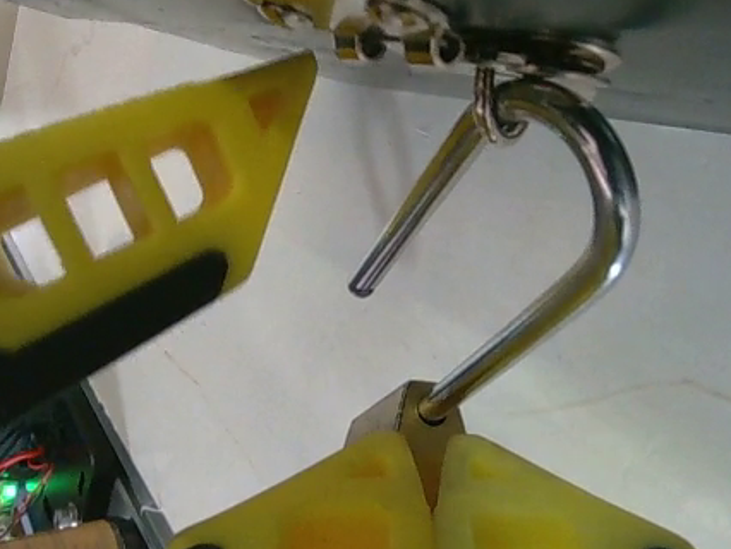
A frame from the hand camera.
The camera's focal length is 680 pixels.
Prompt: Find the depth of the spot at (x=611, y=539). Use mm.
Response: 64mm

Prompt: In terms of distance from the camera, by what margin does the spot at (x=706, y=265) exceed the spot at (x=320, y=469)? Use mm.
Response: 23mm

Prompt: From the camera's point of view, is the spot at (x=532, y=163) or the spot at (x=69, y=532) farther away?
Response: the spot at (x=69, y=532)

